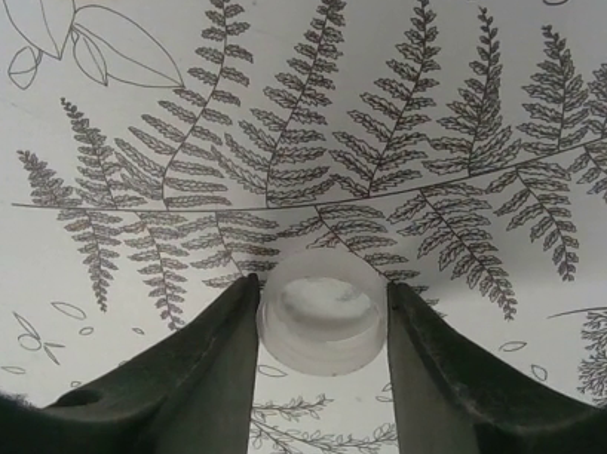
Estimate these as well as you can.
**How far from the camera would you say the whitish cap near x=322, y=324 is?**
15.7cm.

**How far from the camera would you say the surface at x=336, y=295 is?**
15.2cm.

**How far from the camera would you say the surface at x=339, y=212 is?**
13.9cm.

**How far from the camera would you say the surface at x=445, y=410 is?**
7.3cm.

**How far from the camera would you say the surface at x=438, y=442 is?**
7.7cm.

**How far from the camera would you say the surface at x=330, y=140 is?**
12.9cm.

